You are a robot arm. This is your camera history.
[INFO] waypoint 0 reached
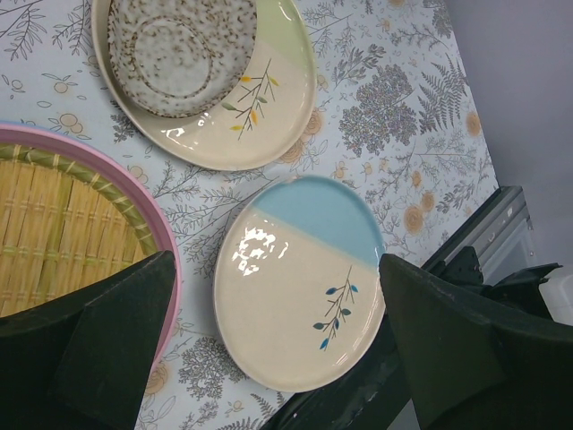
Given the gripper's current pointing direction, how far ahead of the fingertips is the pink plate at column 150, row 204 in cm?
7.9 cm.
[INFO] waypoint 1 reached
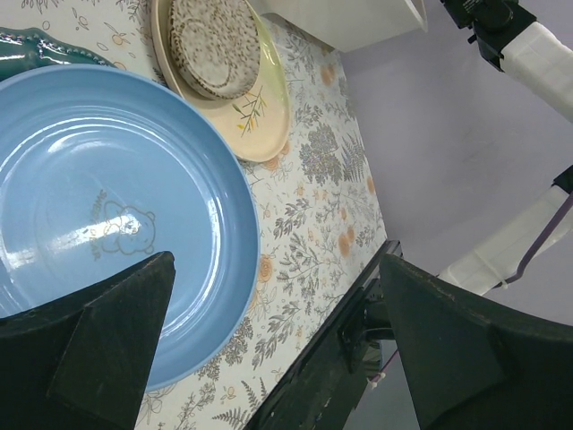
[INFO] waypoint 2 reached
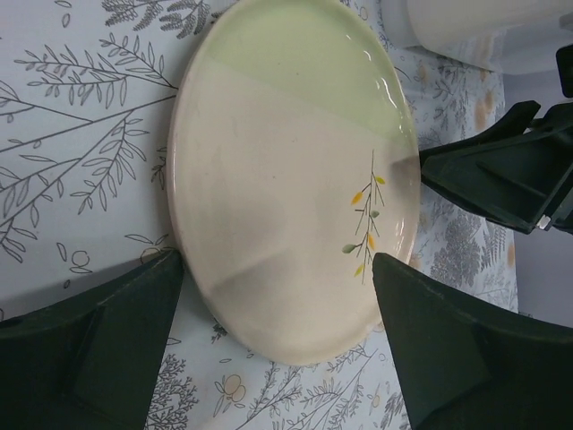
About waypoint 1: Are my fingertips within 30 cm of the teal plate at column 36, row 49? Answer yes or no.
Yes.
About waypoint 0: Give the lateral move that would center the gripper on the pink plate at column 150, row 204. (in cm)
Left 8.7 cm.
